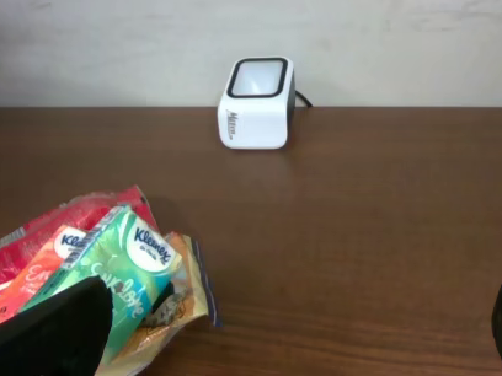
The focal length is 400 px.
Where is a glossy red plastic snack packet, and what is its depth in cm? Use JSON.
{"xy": [4, 258], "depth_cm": 30.8}
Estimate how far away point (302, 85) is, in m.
0.63
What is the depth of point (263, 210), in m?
0.41
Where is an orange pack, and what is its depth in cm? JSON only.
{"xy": [59, 246], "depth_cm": 26.2}
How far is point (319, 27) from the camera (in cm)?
58.2
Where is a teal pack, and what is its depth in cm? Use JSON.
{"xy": [124, 253], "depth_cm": 23.4}
